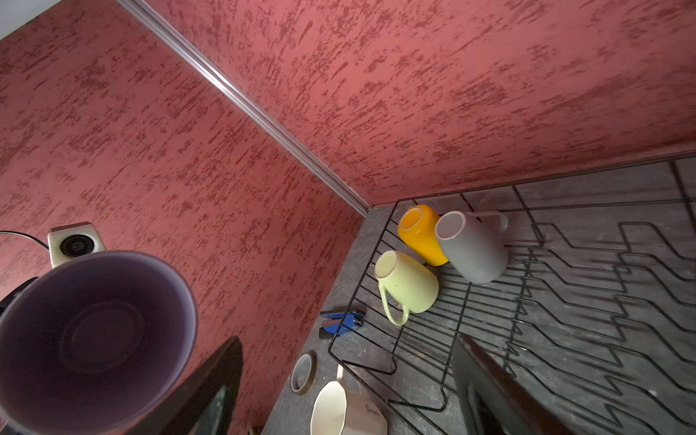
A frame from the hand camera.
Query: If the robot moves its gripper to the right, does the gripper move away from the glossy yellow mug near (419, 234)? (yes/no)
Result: no
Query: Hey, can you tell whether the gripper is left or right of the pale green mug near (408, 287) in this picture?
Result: left
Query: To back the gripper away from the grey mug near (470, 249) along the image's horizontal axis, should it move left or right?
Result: left
